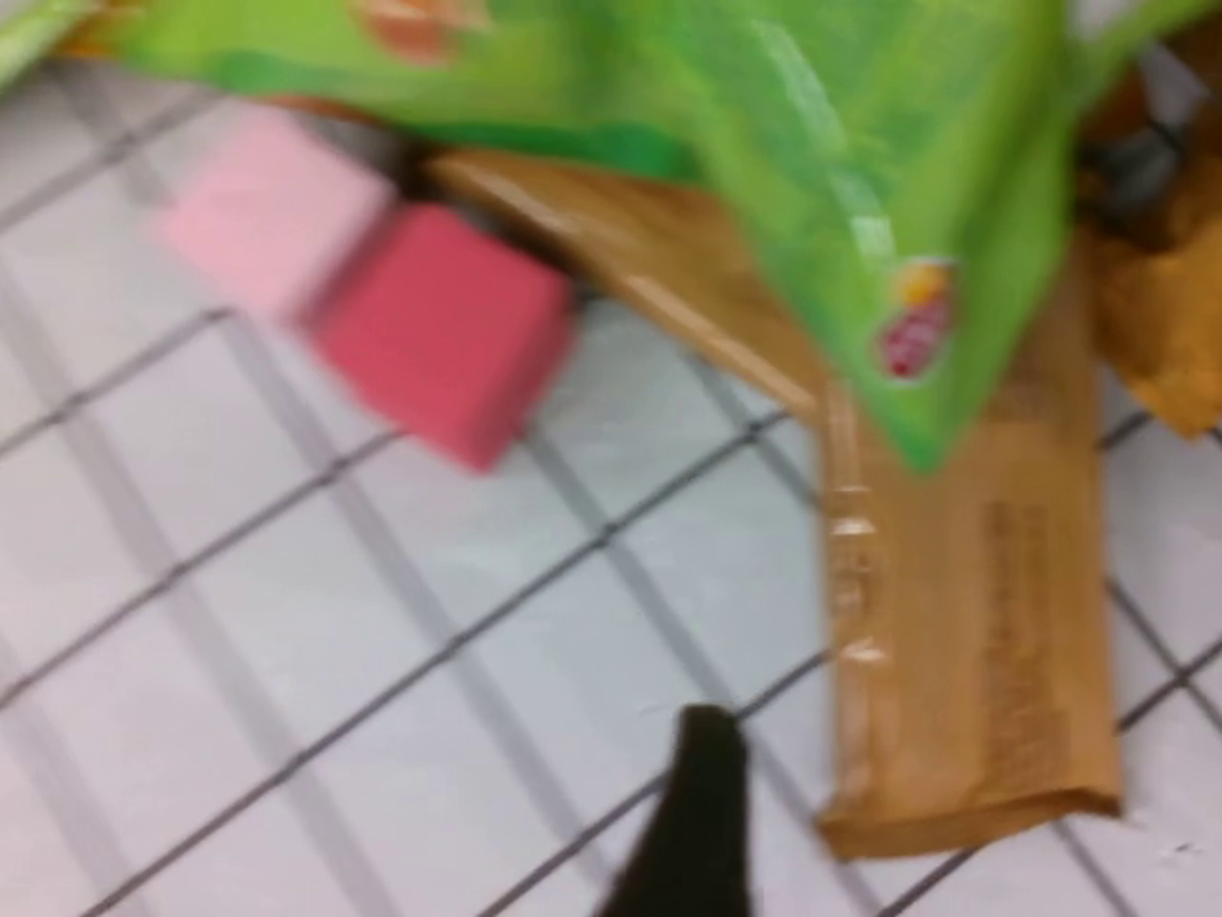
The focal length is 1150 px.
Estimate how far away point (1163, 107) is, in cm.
27.4
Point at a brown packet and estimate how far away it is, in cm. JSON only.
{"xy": [969, 625], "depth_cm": 22.9}
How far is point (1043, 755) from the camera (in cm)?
22.7
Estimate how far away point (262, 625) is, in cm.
25.2
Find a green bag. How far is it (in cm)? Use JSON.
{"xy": [884, 142], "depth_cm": 15.9}
